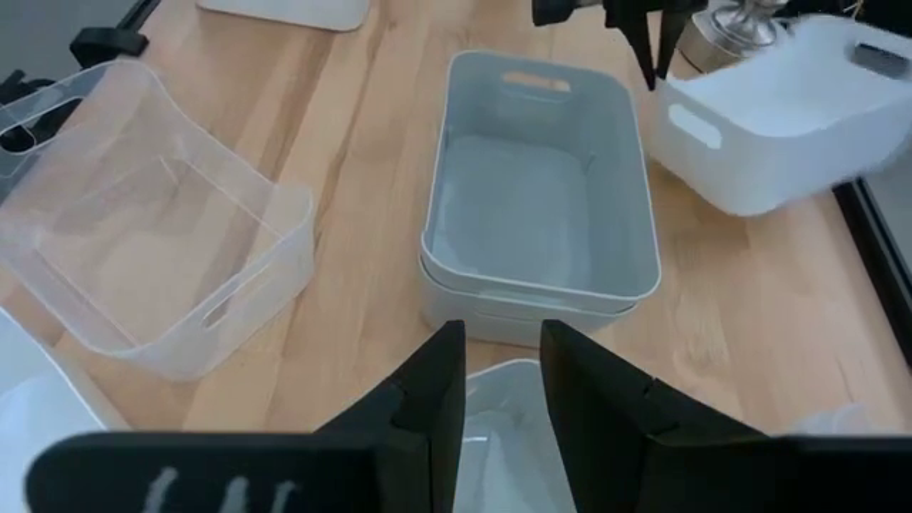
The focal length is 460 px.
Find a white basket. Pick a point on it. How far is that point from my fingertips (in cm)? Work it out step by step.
Where the fingertips would meet: pixel (502, 338), depth ≈ 10.9 cm
White basket: pixel (157, 241), depth ≈ 33.1 cm
Ahead = object depth − fingertip depth = 33.1 − 10.9 = 22.2 cm
Right of the fingertips ≈ -22.9 cm
Down from the fingertips ≈ -3.2 cm
Total distance = √(ahead² + right² + down²) = √(22.2² + (-22.9)² + (-3.2)²) = 32.1 cm
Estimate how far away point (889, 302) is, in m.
0.386
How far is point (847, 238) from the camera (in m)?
0.431
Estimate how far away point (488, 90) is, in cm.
35.5
